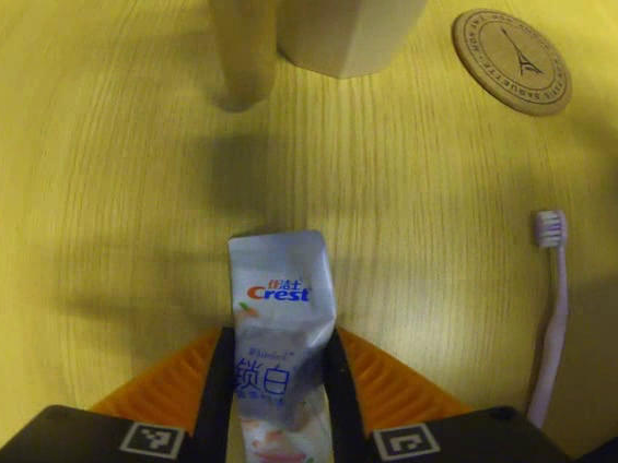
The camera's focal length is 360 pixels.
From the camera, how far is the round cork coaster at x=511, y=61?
17.3 cm.

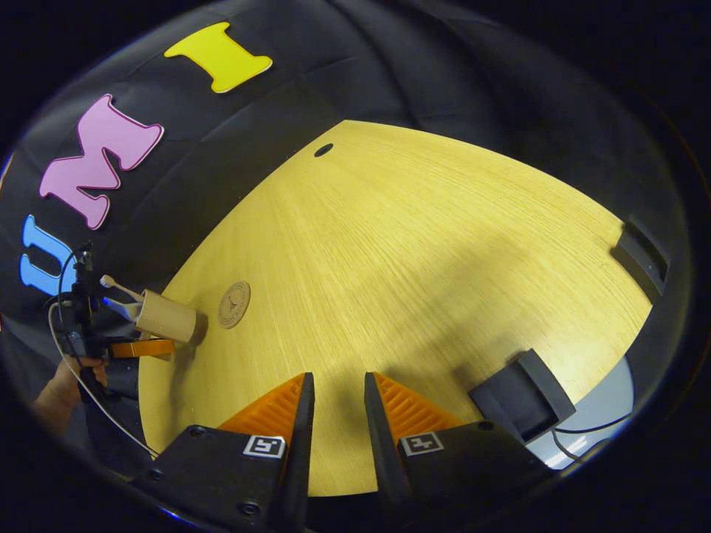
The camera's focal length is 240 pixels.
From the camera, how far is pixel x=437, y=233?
21.5 cm.

